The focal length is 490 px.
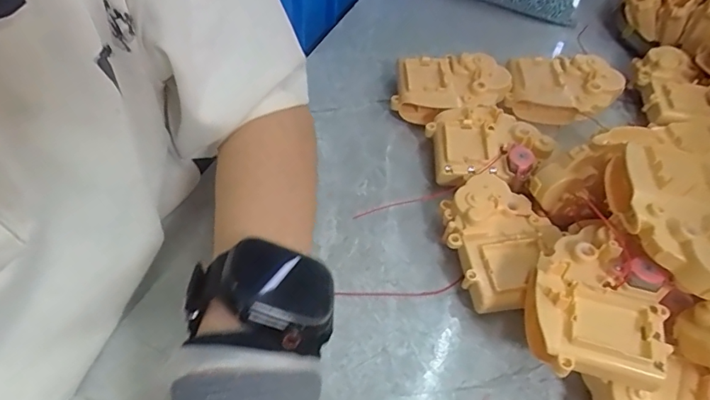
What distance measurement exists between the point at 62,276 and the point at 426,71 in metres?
0.320

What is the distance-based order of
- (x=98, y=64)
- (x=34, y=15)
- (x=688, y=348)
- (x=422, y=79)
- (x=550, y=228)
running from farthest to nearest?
1. (x=422, y=79)
2. (x=550, y=228)
3. (x=688, y=348)
4. (x=98, y=64)
5. (x=34, y=15)

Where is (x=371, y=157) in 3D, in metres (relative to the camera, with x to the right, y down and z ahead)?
(0.014, -0.036, 0.412)

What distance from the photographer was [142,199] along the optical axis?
273 millimetres

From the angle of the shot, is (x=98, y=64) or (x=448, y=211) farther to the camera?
(x=448, y=211)

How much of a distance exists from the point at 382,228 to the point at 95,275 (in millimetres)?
193

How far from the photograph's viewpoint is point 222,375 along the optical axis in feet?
0.599

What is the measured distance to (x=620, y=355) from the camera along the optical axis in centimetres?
25.0

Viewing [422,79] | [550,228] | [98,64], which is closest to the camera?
[98,64]

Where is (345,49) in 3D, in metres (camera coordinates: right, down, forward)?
(-0.010, -0.153, 0.498)

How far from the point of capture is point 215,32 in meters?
0.266

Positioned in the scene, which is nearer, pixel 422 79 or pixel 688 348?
pixel 688 348

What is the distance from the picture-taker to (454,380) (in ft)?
0.986

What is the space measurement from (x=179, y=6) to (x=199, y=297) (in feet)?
0.477

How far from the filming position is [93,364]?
0.291 metres

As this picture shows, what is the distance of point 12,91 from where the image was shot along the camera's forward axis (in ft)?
0.653

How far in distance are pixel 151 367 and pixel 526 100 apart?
355 mm

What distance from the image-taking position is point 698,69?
45.7 centimetres

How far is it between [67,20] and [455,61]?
31.7 cm

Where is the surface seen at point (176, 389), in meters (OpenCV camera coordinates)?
(-0.069, 0.073, 0.189)

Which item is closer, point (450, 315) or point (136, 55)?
point (136, 55)

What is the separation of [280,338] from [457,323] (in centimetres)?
16.5

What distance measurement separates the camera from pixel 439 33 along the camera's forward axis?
56.2cm
